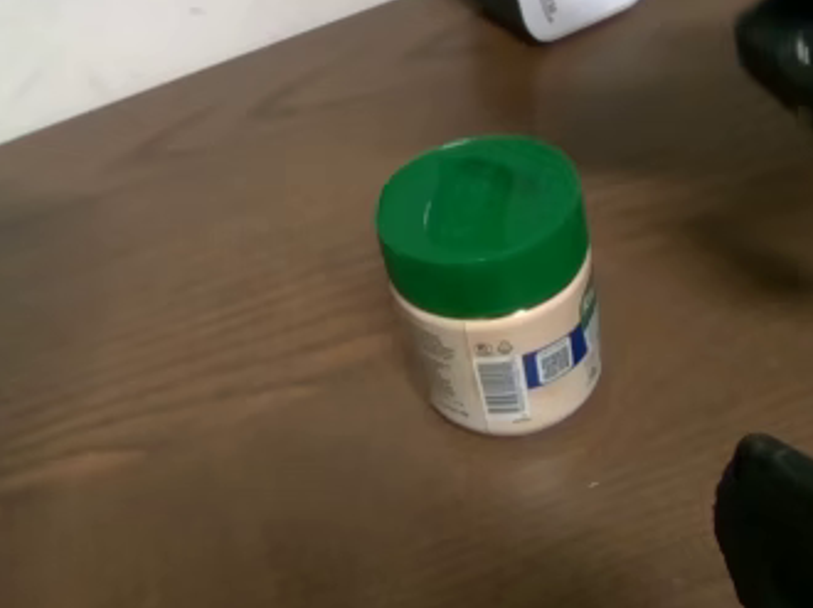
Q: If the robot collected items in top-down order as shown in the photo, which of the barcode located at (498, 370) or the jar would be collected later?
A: the barcode
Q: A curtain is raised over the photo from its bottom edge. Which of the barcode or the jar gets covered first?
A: the barcode
